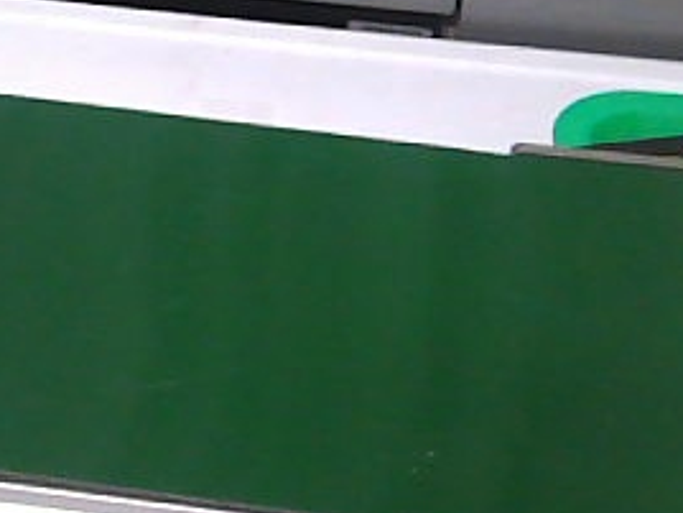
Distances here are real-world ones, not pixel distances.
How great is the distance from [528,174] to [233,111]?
17.1 centimetres

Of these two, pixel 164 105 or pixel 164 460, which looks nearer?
pixel 164 460

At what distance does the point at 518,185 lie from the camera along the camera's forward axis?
0.375 m

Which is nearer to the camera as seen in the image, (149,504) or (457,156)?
(149,504)

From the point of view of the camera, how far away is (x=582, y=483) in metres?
0.288

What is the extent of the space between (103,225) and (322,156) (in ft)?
0.237

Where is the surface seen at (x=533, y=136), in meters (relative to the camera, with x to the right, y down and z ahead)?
(0.077, -0.048, 0.516)

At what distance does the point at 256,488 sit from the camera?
279 millimetres

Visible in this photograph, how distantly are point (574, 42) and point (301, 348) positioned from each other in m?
0.308

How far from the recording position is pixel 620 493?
0.286 m

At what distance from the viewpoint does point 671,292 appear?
1.126ft

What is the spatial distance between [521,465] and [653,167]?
0.133 meters

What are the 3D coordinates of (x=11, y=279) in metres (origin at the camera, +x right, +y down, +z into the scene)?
(-0.087, 0.006, 0.325)

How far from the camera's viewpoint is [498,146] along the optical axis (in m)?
0.508

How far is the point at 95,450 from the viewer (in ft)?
0.927

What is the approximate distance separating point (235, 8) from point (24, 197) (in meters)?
0.245

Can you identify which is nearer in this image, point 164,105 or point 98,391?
point 98,391

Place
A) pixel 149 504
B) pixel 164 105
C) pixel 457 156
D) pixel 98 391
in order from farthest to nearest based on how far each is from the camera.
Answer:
1. pixel 164 105
2. pixel 457 156
3. pixel 98 391
4. pixel 149 504

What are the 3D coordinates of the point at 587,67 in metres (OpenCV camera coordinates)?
(0.106, -0.082, 0.558)

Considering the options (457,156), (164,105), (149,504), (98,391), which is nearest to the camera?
(149,504)

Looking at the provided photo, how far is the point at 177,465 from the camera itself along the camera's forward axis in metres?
0.282

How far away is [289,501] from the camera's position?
276 mm

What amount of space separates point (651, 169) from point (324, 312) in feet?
0.398
